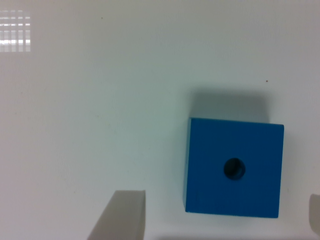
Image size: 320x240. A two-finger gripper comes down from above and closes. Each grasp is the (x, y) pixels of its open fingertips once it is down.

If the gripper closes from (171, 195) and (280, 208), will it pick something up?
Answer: Yes

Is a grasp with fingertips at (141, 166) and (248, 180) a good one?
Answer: No

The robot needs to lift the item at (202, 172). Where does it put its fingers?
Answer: [[173, 160], [283, 167]]

